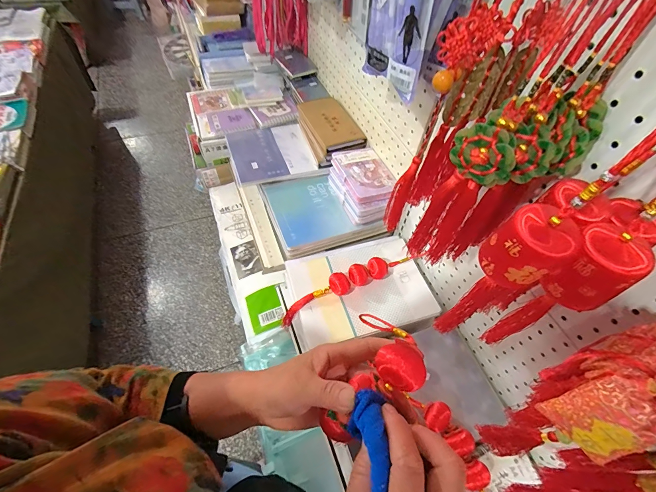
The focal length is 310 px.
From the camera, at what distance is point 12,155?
1.076 metres

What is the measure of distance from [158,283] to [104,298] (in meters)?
0.216

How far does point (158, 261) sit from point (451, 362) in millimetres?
1416

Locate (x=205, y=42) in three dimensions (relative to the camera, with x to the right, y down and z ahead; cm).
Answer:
(-39.4, -65.6, 102.1)

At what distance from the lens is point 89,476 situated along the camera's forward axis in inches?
7.59

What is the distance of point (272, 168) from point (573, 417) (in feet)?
2.182

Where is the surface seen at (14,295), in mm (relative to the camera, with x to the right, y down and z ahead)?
(-953, 150, 955)

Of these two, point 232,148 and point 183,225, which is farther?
point 183,225

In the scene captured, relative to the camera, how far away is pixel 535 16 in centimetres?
27.1

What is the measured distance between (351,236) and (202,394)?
441 mm

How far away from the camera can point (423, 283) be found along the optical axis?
2.027ft

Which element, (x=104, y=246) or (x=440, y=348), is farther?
(x=104, y=246)

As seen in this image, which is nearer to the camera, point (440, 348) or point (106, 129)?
point (440, 348)

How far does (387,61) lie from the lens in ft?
1.424

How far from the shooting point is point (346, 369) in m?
0.297

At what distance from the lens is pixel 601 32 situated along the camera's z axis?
27.3 cm

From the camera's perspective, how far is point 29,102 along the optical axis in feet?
4.076

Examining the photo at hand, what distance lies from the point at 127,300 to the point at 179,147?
3.318 feet

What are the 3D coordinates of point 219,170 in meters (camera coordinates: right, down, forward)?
(-0.374, -0.261, 1.090)

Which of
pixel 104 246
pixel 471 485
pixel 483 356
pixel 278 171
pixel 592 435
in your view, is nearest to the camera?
pixel 592 435

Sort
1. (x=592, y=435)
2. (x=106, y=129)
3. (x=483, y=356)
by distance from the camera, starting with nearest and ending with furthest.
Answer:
1. (x=592, y=435)
2. (x=483, y=356)
3. (x=106, y=129)

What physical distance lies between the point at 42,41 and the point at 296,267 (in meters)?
1.913

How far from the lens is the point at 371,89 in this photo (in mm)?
661
